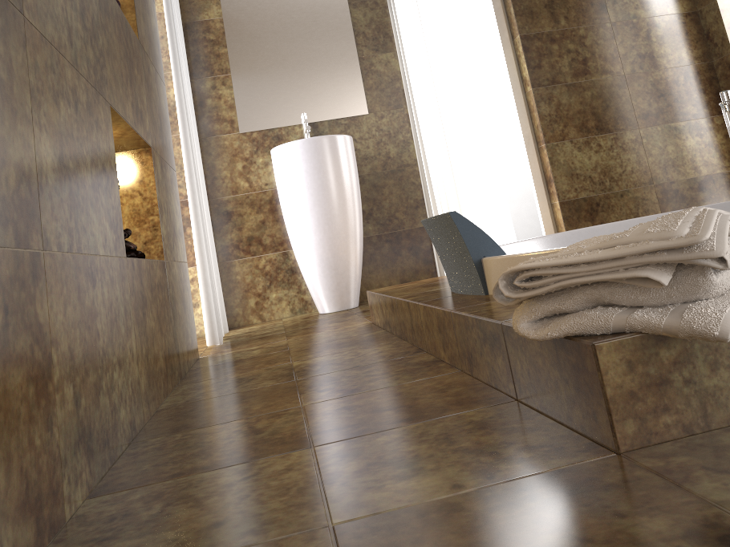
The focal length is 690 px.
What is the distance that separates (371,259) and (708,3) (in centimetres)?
274

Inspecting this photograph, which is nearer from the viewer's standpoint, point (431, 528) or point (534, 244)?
point (431, 528)

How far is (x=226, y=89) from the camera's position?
155 inches

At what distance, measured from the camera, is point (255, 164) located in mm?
3968

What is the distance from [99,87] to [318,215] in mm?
2150

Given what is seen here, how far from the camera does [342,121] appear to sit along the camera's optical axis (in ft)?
13.2

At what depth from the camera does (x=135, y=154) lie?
2.15 m

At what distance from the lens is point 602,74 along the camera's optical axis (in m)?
4.25

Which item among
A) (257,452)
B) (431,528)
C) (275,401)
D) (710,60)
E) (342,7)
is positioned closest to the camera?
(431,528)

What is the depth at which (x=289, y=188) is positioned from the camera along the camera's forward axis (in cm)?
363

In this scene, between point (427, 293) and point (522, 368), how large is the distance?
0.96 m

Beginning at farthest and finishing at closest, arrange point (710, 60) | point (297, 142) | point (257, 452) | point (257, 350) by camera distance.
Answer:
point (710, 60)
point (297, 142)
point (257, 350)
point (257, 452)

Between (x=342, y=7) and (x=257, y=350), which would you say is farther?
(x=342, y=7)

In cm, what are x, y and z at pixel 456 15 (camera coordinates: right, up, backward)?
(57, 158, -409)

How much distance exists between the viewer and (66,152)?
117 cm

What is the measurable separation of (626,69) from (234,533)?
418 centimetres

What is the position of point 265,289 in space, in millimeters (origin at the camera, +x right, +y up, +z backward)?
(-555, -78, -3984)

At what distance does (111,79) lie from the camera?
5.31 feet

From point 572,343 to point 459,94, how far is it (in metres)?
3.38

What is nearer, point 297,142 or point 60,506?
point 60,506

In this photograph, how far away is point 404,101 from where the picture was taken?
13.4ft

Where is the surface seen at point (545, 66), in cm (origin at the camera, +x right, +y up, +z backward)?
(114, 128, -420)

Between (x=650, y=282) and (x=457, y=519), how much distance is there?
346 mm
